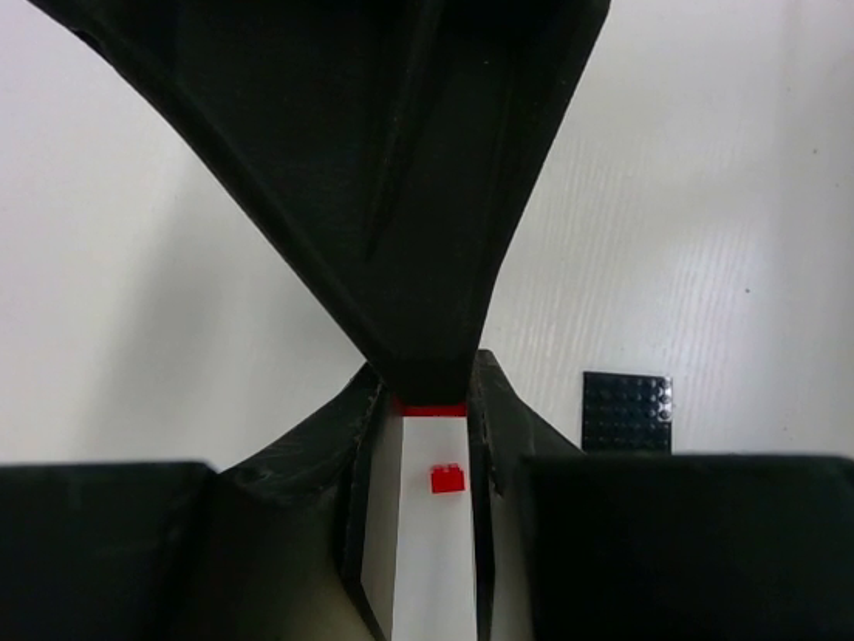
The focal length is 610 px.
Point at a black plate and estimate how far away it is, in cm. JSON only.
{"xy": [628, 412], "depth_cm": 31.6}
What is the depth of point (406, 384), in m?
0.11
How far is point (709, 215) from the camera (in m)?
0.34
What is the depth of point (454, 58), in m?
0.09
